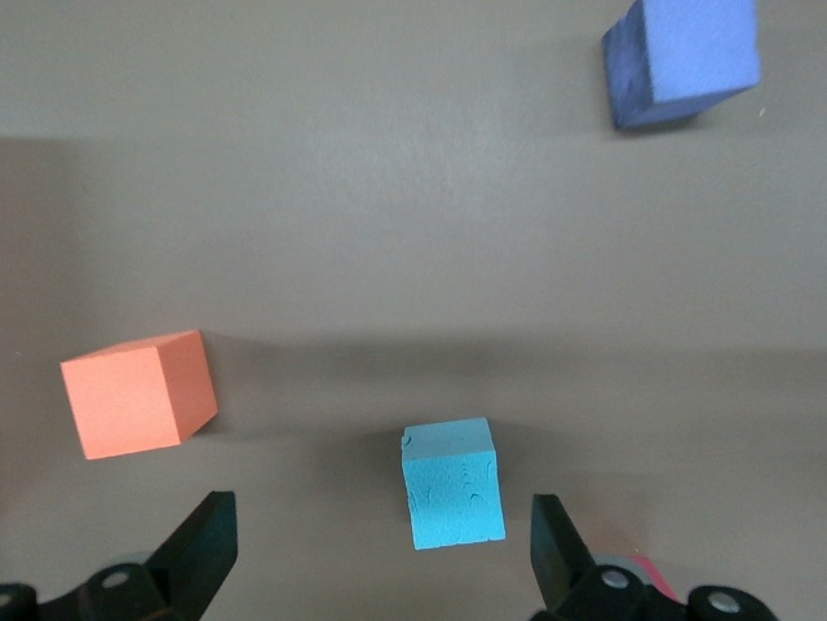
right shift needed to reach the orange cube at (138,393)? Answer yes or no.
no

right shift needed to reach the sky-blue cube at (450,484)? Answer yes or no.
yes

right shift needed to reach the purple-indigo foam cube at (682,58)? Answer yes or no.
yes

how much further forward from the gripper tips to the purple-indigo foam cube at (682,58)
124 millimetres

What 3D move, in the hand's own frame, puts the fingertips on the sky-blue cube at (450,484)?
right 30 millimetres; down 52 millimetres; forward 136 millimetres

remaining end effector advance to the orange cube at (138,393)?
134 millimetres

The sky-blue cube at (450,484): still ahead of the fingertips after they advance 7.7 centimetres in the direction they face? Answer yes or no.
yes

